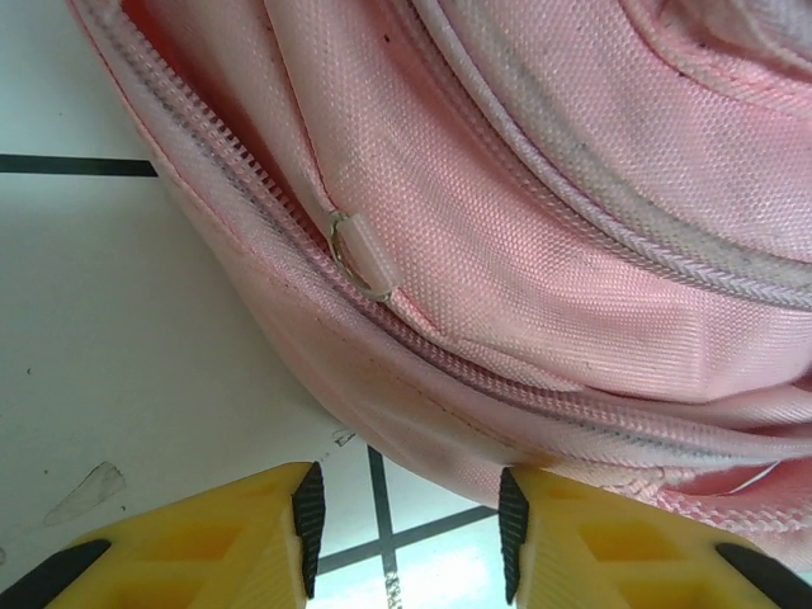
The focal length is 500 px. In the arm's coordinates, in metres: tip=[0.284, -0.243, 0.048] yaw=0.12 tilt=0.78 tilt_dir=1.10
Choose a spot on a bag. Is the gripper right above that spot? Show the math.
Bag: at (511, 227)
Spot straight below the gripper: (337, 463)
Error right in the picture ≈ 0.004 m
Error up in the picture ≈ 0.045 m
Picture right, in the arm's axes = (cos(yaw), sin(yaw)) = (cos(0.12), sin(0.12)) = (0.993, 0.120)
Picture up, in the arm's axes = (-sin(yaw), cos(yaw)) = (-0.120, 0.993)
Move = error right × picture right + error up × picture up = 0.004 × (0.993, 0.120) + 0.045 × (-0.120, 0.993) = (-0.001, 0.045) m
New position = tip + move = (0.284, -0.243) + (-0.001, 0.045) = (0.283, -0.198) m
Length of the move = √((-0.001)² + 0.045²) = 0.045 m
Lined up (within 0.02 m)? 0.045 ≥ 0.02, so no
